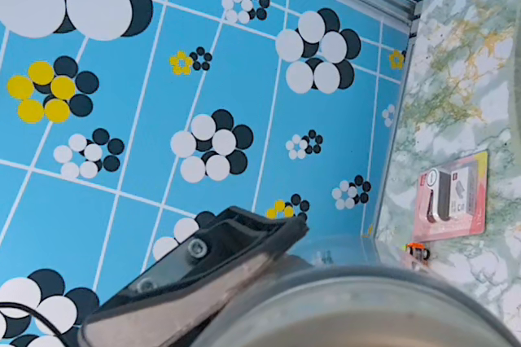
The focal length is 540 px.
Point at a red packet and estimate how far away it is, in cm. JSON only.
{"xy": [453, 188], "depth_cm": 67.6}
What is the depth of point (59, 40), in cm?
71.0
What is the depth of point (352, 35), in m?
0.918
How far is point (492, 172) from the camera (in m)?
0.632
